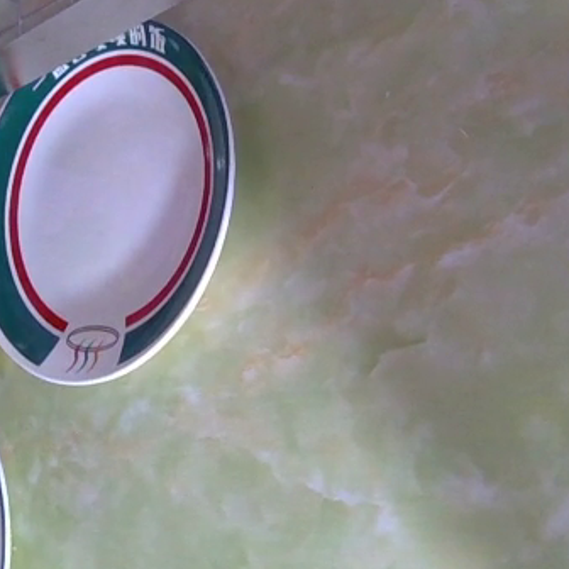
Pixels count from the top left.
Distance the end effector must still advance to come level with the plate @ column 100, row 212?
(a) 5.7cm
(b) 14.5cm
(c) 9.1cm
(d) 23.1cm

(d)

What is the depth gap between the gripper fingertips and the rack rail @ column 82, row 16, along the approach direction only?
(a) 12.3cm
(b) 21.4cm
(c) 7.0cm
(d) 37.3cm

(b)

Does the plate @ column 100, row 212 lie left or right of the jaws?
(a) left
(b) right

(a)

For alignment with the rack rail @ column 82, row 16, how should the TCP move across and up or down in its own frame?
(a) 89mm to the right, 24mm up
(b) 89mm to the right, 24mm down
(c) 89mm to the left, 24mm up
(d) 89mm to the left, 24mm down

(c)

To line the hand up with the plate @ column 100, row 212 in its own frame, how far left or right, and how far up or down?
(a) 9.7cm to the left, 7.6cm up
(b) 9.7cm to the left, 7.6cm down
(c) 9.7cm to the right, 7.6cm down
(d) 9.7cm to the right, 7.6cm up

(b)

